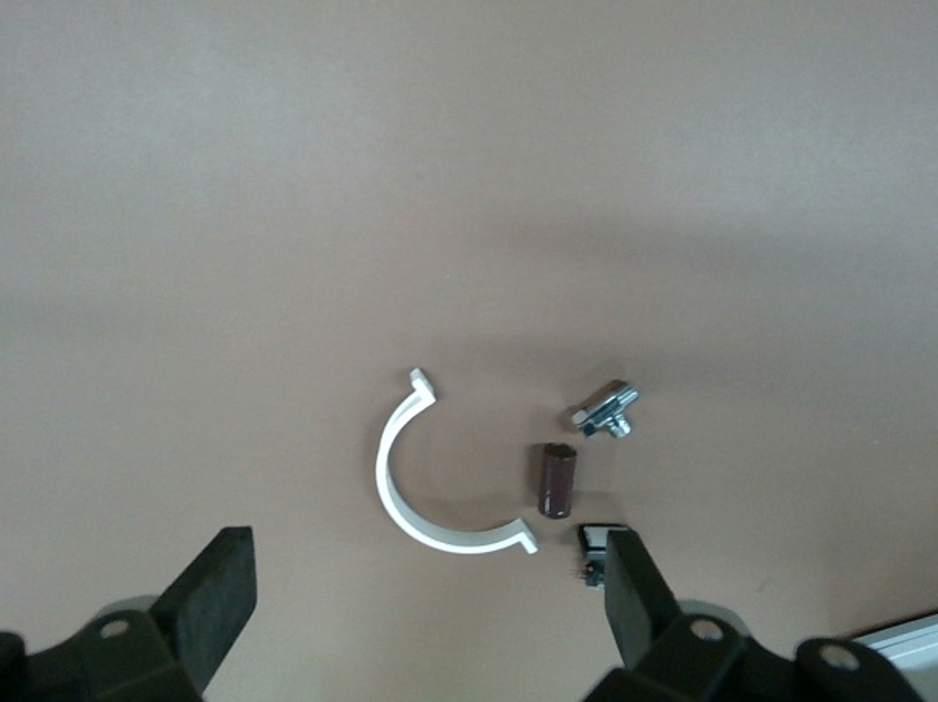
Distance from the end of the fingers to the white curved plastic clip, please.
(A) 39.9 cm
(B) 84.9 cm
A
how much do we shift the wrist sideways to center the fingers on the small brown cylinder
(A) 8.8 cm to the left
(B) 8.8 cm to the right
B
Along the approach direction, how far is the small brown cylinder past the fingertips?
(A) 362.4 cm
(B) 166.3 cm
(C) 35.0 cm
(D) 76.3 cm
C
